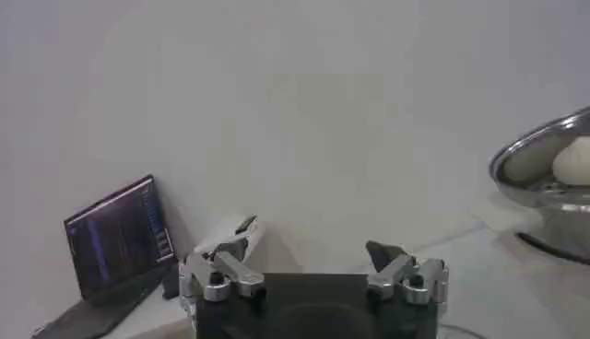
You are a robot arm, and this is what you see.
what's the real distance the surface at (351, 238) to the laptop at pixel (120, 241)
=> 64.0 cm
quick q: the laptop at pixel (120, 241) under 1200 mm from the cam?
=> yep
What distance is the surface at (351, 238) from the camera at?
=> 76.9 cm
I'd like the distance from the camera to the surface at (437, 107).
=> 65.5 cm
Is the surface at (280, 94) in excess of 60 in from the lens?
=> nope
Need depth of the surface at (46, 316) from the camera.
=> 102.6 cm
